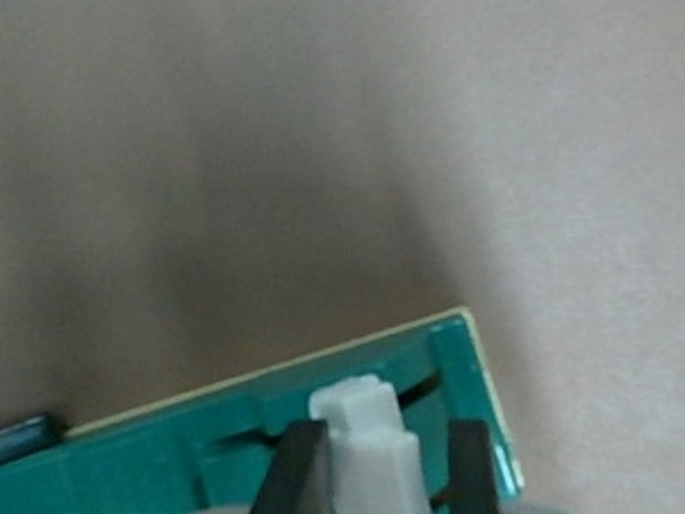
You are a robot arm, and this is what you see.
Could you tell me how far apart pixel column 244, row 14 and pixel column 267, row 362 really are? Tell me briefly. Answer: Approximately 0.090 metres.
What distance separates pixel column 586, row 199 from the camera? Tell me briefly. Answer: Roughly 0.221 metres from the viewpoint.
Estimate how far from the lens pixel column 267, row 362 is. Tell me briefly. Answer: 0.231 metres or so.
